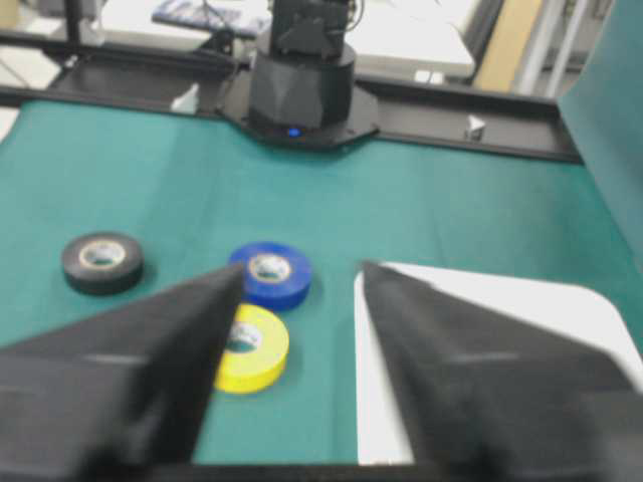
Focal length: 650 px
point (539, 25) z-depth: 93.7 in
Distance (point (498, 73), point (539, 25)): 8.6 in
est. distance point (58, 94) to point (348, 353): 19.3 in
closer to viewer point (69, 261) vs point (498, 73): point (69, 261)
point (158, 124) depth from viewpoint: 29.6 in
